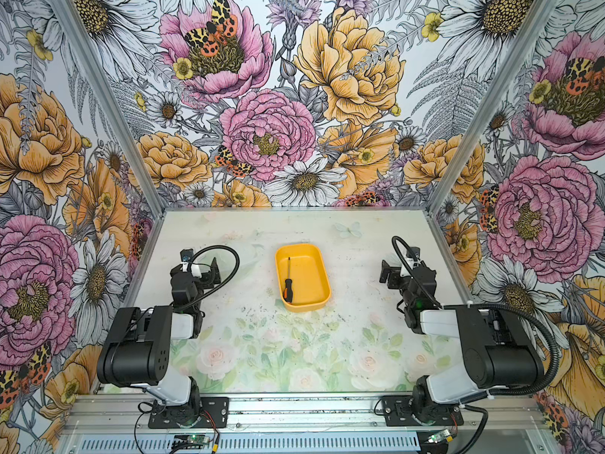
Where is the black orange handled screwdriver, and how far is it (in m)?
(288, 296), 0.958 m
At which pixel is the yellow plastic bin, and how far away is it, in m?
(304, 264), 1.056 m
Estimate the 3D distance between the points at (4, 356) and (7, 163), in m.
0.392
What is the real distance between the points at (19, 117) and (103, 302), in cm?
53.9
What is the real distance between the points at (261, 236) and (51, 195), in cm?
66.4
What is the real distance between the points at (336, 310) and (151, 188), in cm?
86.0
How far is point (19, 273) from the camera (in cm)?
61.3
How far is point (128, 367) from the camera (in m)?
0.451
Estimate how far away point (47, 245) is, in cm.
68.6
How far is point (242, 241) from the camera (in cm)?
113.4
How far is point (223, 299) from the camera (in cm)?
96.8
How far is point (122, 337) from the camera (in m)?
0.479
